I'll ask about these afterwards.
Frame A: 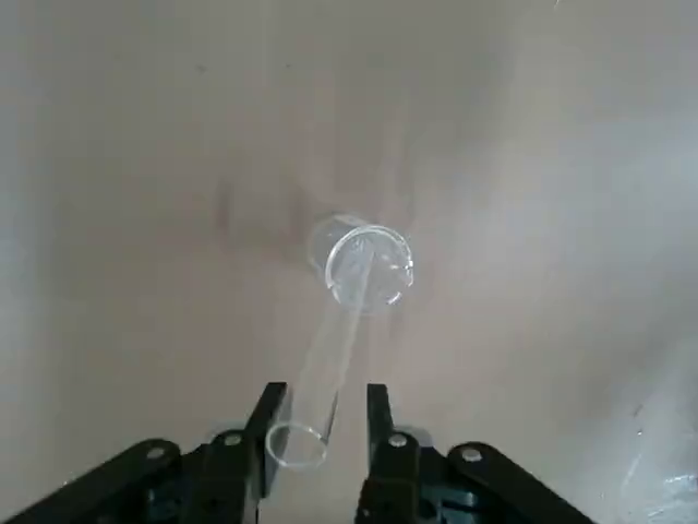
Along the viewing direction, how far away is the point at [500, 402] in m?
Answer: 0.363 metres
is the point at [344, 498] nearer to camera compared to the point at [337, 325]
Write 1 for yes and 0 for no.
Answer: 0
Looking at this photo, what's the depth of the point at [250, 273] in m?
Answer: 0.265 metres
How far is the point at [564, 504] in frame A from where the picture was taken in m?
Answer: 0.085 metres
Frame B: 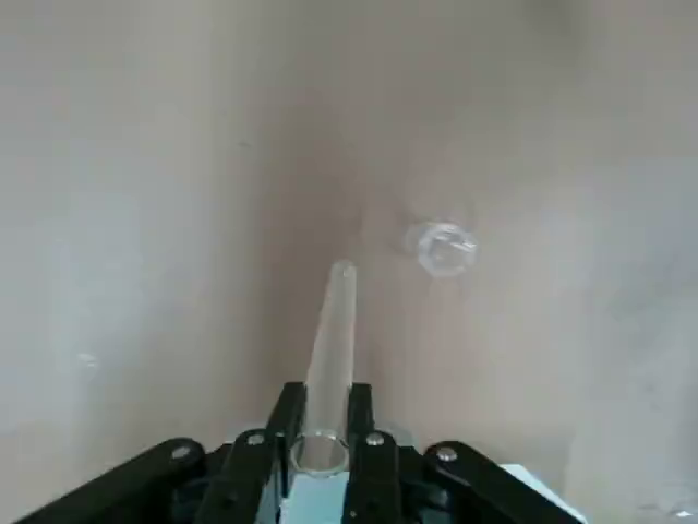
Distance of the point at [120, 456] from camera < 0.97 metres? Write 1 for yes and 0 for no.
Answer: 1
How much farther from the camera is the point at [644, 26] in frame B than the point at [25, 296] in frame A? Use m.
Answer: 0.213 metres
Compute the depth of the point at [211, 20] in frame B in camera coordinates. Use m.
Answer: 0.371 metres
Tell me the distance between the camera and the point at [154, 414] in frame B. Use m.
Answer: 0.437 metres
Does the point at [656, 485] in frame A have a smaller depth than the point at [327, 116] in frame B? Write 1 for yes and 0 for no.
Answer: 0
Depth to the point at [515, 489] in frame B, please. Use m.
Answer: 0.089 metres
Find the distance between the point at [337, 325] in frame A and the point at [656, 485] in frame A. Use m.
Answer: 0.445 metres
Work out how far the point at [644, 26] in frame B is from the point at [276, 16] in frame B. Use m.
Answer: 0.382 metres
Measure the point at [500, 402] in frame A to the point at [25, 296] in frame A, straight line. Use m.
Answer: 0.349 metres
